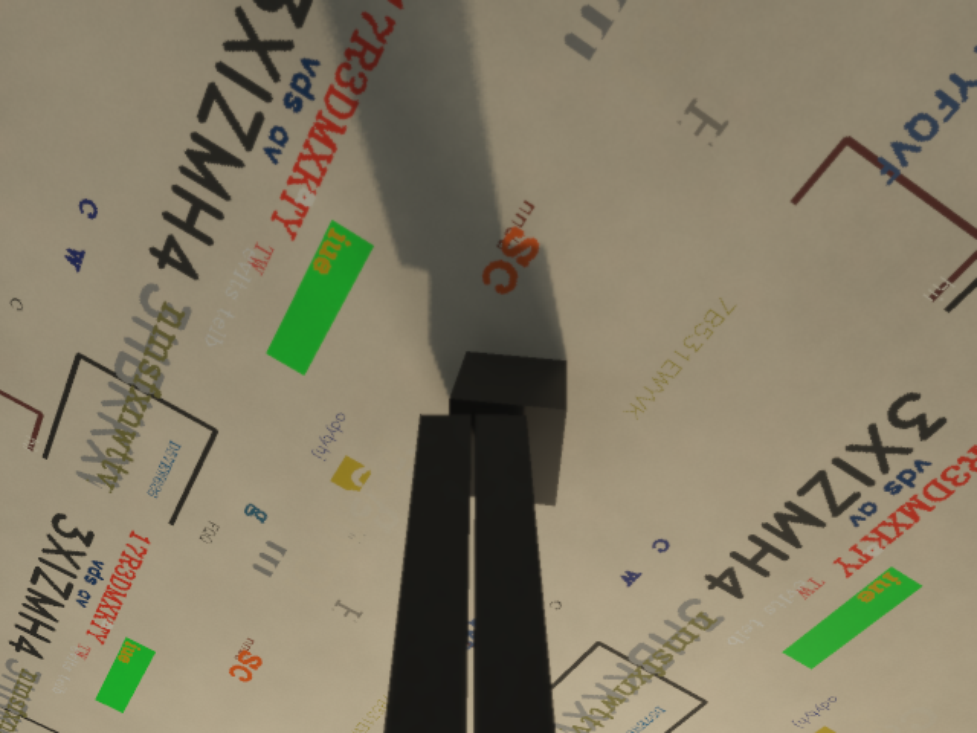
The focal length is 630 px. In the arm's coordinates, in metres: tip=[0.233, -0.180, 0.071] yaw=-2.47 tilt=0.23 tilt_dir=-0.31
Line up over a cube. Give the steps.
Cube: at (518, 396)
Where the gripper would land: (474, 424)
Offset right in the image ≈ 0.009 m
Offset up in the image ≈ 0.006 m
Image right, in the arm's axes = (cos(yaw), sin(yaw)) = (cos(-2.47), sin(-2.47)) = (-0.783, -0.622)
Image up, in the arm's axes = (-sin(yaw), cos(yaw)) = (0.622, -0.783)
Move = offset right · image right + offset up · image up = 0.009 · (-0.783, -0.622) + 0.006 · (0.622, -0.783) = (-0.003, -0.010) m
New position = tip + move = (0.233, -0.180) + (-0.003, -0.010) = (0.230, -0.190) m
Distance to move = √((-0.003)² + (-0.010)²) = 0.010 m
Lined up before the move (within 0.02 m)? 0.010 < 0.02, so yes
